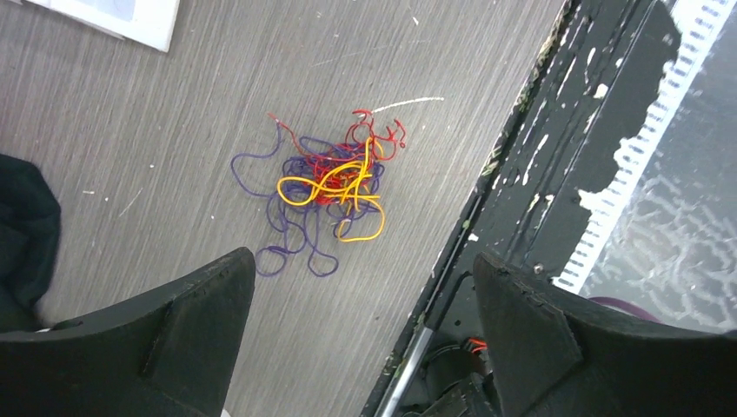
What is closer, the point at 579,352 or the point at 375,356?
the point at 579,352

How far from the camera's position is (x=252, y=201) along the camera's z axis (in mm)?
359

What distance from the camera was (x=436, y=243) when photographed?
369mm

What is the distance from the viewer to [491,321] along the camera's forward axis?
12.4 cm

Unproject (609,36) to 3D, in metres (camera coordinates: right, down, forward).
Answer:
(0.219, -0.158, 0.338)

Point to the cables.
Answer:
(335, 186)

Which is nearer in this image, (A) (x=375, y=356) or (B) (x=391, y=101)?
(B) (x=391, y=101)

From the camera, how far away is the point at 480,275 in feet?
0.452

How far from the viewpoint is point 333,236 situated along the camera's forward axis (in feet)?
1.200

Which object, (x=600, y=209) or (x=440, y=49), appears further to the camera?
(x=600, y=209)

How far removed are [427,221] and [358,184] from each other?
7.6 centimetres

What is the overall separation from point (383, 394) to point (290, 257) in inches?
6.98

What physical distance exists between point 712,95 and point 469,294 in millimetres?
291

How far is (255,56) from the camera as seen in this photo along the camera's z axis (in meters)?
0.337

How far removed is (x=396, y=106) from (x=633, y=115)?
221 millimetres

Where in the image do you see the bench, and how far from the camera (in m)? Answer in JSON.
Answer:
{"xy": [131, 130], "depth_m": 0.347}

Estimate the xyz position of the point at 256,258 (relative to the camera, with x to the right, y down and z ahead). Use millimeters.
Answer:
(-109, 47, 368)

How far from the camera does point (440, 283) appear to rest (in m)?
0.376

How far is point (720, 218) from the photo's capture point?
1.189ft
